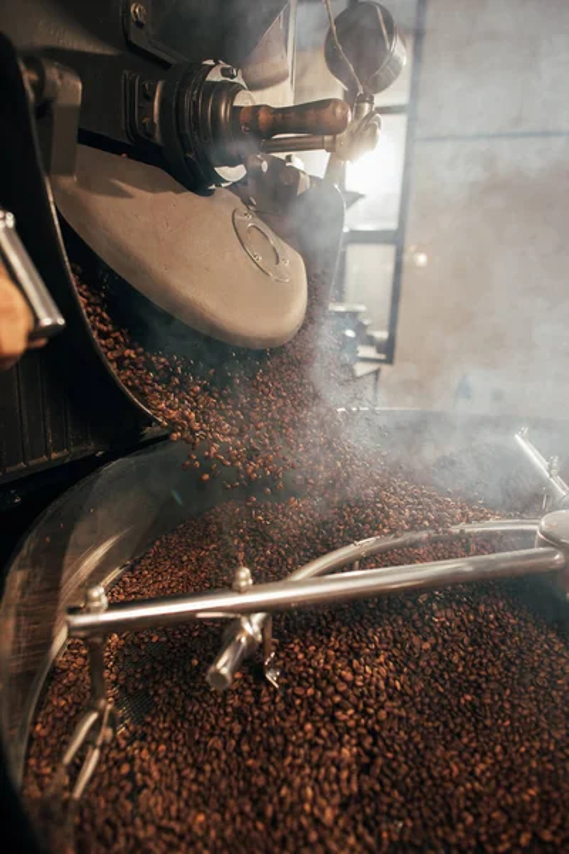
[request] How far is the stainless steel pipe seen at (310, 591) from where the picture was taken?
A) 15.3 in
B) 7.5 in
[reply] A) 15.3 in
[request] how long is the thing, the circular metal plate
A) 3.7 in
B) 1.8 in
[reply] A) 3.7 in
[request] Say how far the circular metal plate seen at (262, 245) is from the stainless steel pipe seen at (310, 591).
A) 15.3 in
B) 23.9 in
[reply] A) 15.3 in
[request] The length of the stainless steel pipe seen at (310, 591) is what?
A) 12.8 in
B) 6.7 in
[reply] A) 12.8 in
